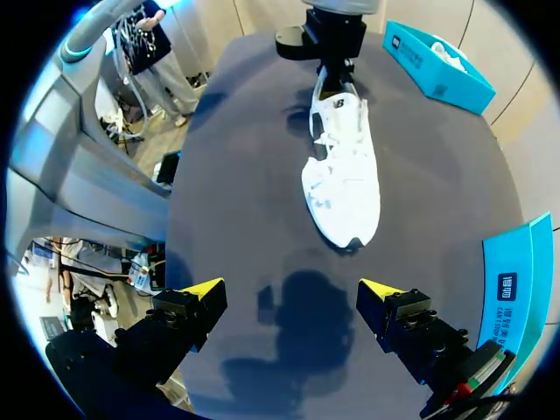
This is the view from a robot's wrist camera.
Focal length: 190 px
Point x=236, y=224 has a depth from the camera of 0.288 meters.
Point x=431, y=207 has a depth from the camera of 0.263 meters.
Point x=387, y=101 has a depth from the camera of 0.336 meters.
